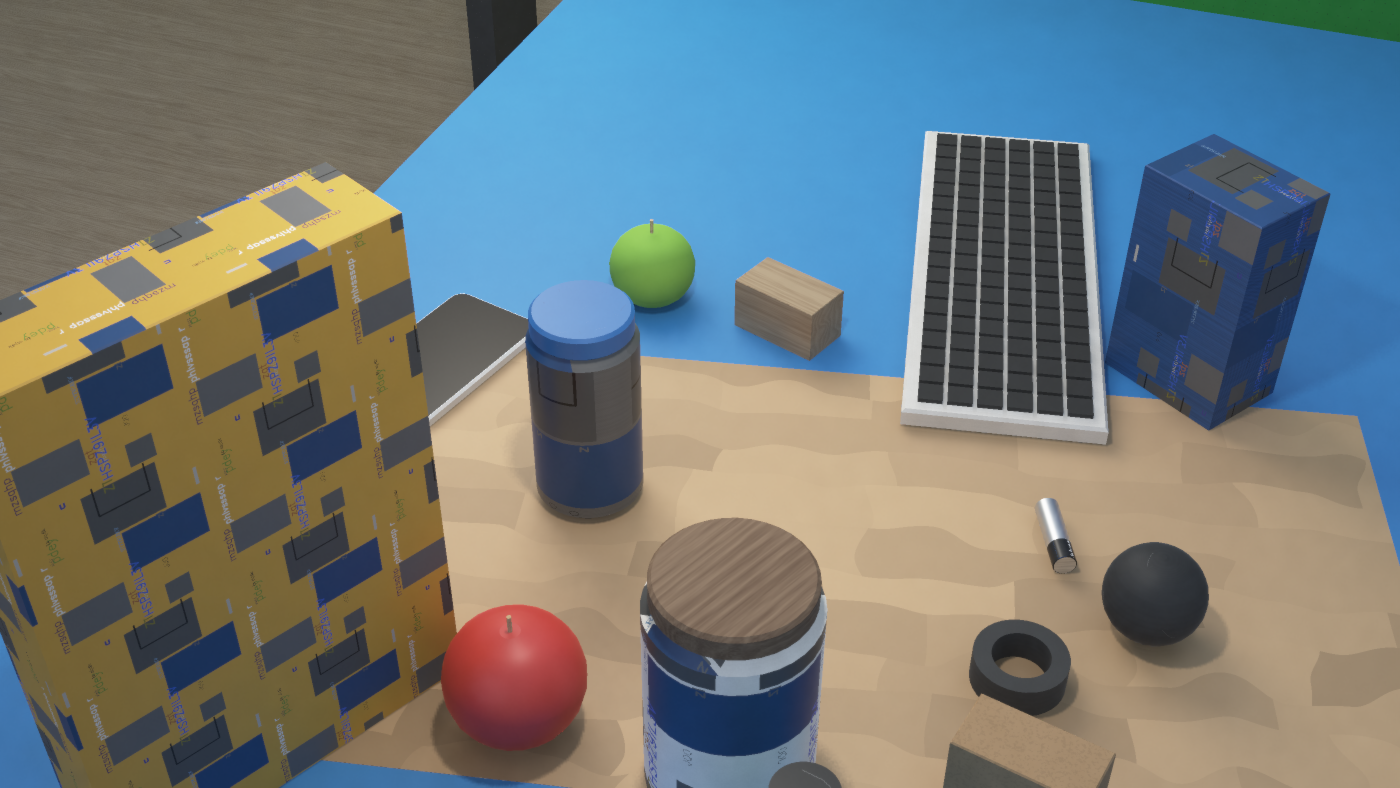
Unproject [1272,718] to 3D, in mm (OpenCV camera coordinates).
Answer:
(303, 172, 866)

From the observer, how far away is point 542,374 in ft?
3.003

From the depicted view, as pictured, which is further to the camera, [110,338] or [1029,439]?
[1029,439]

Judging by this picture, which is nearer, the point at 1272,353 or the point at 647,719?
the point at 647,719

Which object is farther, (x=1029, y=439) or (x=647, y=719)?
(x=1029, y=439)

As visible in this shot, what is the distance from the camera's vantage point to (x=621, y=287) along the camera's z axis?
112.7 cm

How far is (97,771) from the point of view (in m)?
0.732

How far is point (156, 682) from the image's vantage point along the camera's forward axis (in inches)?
28.82

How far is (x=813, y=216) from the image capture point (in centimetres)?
124.2

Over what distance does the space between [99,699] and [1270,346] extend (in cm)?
72.3

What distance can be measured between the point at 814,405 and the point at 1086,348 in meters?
0.187

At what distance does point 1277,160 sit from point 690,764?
0.800 metres

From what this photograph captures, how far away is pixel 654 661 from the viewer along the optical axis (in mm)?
746

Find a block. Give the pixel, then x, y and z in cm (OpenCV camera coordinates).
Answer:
(788, 308), at (5.9, -5.7, 109.0)

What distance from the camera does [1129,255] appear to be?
104.5cm

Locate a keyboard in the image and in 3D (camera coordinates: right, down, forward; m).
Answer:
(1006, 292), at (0.214, -0.071, 1.142)

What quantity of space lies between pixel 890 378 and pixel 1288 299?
255 millimetres

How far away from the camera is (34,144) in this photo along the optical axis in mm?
2785

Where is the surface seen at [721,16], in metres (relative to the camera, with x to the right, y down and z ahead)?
(0.020, -0.347, 1.503)
